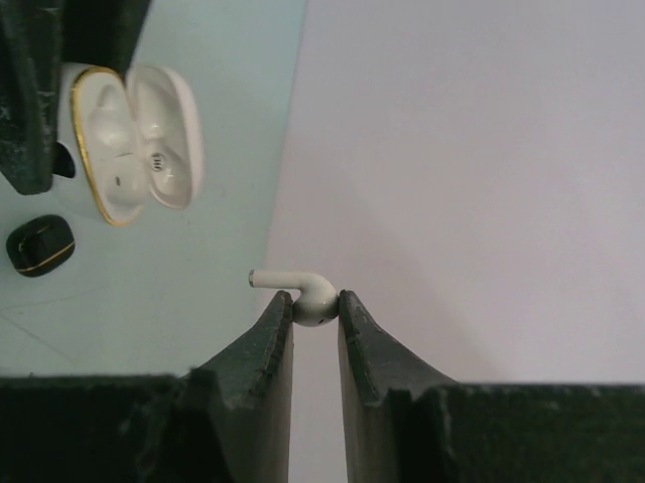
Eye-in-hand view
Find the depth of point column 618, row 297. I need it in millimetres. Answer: I'd estimate 645 millimetres.
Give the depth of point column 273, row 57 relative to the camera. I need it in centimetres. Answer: Roughly 72.7 centimetres.
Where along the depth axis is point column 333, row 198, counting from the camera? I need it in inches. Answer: Approximately 30.9 inches.
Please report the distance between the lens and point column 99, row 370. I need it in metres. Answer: The depth is 0.458 metres.
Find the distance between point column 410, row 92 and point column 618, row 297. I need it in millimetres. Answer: Best guess: 461 millimetres.
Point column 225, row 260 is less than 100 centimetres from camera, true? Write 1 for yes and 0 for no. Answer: 1
